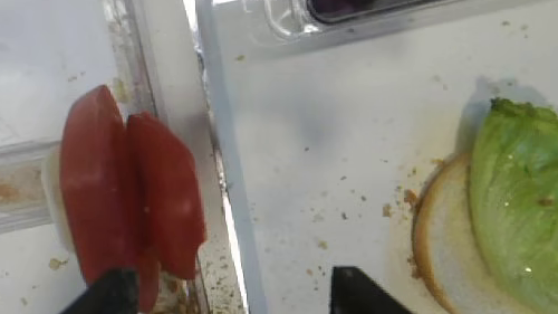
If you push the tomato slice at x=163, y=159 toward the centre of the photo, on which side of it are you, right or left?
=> Left
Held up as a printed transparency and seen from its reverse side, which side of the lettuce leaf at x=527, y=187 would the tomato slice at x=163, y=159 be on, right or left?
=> Right
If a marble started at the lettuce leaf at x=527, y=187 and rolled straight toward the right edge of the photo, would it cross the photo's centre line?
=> No
